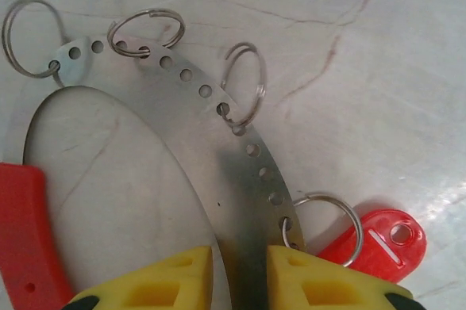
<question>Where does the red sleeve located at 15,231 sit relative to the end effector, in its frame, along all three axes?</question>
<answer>Left by 7.3 cm, up by 0.3 cm and forward by 1.0 cm.</answer>
